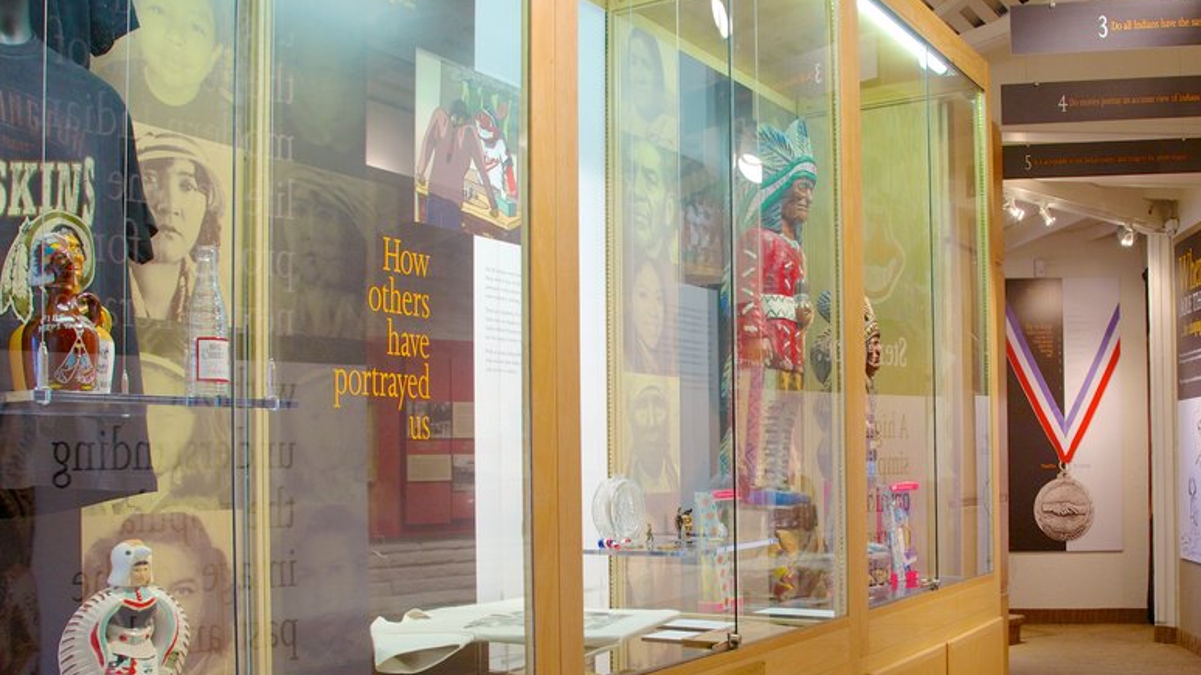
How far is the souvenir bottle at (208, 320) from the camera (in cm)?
171.1
